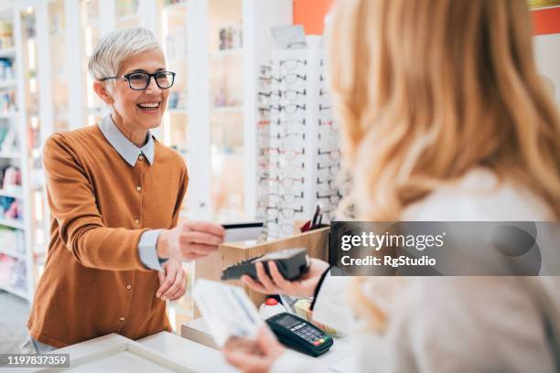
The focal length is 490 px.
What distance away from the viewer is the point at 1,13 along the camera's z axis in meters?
4.83

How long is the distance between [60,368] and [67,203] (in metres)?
0.45

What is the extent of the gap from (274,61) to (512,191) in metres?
2.38

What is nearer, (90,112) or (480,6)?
(480,6)

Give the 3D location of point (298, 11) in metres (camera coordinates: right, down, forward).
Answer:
(0.13, -1.20, 3.32)

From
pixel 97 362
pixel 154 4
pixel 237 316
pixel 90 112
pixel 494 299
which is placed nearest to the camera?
pixel 494 299

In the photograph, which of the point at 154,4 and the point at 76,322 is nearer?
the point at 76,322

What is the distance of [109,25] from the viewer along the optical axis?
3.86 metres

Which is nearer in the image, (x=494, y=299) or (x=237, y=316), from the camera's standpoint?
(x=494, y=299)

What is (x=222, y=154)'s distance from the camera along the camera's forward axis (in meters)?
3.37

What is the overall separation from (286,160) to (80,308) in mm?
1619

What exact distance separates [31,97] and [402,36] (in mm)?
4843

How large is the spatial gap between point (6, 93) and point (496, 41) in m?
5.33

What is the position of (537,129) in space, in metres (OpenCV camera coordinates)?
(0.33, -0.07, 0.62)

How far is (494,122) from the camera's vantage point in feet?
1.99

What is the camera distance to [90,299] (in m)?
1.50

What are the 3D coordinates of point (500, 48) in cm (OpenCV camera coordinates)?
(27, -17, 60)

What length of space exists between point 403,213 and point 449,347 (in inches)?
6.9

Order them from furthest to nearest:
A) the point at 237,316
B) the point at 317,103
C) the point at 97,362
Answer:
the point at 317,103, the point at 97,362, the point at 237,316

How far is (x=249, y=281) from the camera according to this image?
1.01 m

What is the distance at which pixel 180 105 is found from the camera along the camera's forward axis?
11.6ft

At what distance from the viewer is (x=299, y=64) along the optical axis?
2754 mm

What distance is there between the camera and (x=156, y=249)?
1.18 meters
